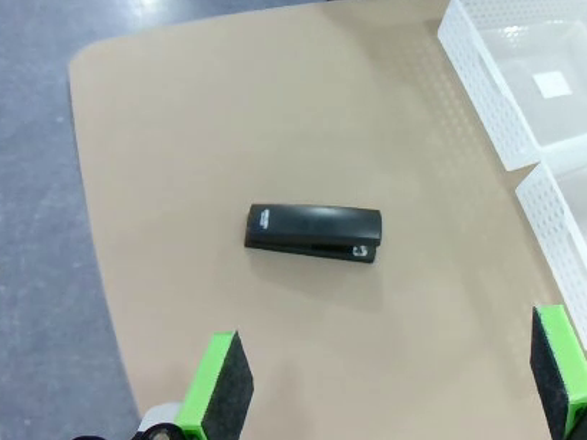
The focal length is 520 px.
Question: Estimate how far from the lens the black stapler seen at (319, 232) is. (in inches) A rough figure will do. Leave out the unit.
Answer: 17

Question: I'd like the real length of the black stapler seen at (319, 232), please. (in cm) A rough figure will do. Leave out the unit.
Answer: 11

